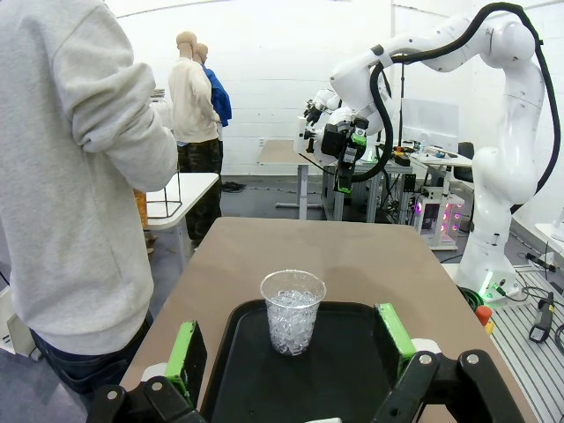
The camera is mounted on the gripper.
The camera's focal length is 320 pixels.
The iced cup located at (292, 310) — depth in centimeters?
39.8 cm
Compute the depth of the surface at (459, 50) in camera coordinates. Report lengths in centimeters.
55.1 cm
the surface at (116, 204) or the surface at (532, 104) nearer to camera
the surface at (116, 204)
Which sits in front relative to the camera, the surface at (263, 235) or the surface at (376, 389)?
the surface at (376, 389)
How far away does the surface at (214, 136) sit from the point where this was shot in centimeters?
215.3 cm
the camera and the surface at (461, 84) more than 530 cm apart? Write 1 for yes and 0 for no.
0
Tell me the distance between the surface at (263, 235) and the iced cup located at (292, 310). Report lengths in centimeters.
44.1 cm
